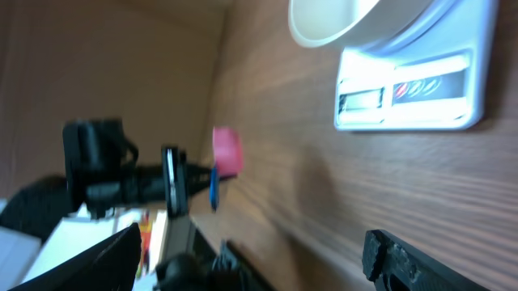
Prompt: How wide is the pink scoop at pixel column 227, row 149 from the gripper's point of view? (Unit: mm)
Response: 40 mm

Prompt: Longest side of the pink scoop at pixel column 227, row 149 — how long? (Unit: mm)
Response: 71 mm

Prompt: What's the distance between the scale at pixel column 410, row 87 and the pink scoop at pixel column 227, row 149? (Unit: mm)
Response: 225 mm

